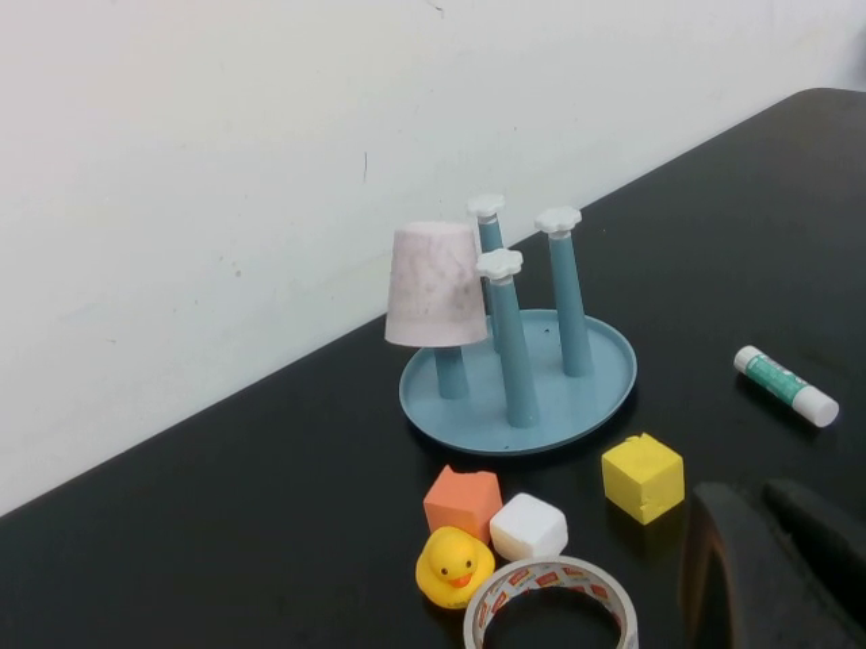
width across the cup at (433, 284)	0.067 meters
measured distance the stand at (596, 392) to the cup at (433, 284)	0.159 meters
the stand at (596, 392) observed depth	0.641 meters
